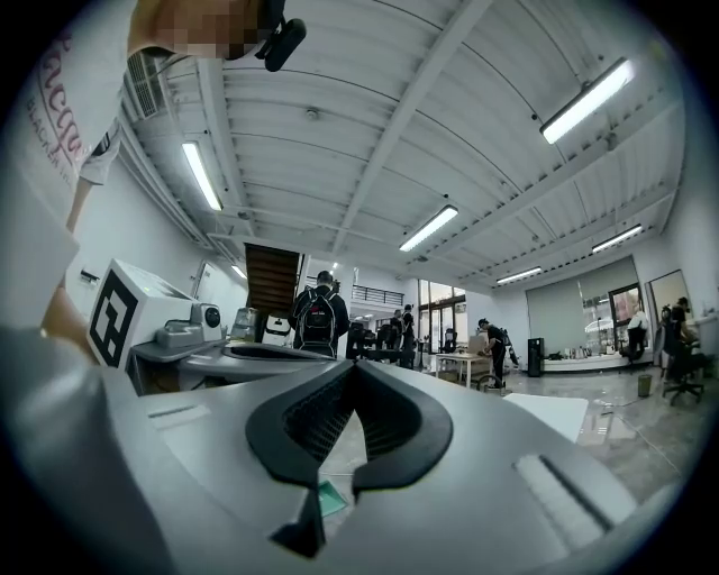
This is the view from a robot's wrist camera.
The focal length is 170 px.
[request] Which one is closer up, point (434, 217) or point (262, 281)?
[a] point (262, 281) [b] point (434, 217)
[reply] b
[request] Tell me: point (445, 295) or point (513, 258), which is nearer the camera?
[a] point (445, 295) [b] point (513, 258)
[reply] b
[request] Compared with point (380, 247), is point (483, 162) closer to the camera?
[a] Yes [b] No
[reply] a
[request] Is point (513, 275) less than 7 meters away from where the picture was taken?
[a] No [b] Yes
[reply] b
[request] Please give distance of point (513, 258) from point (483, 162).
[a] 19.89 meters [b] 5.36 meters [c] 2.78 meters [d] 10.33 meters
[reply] c
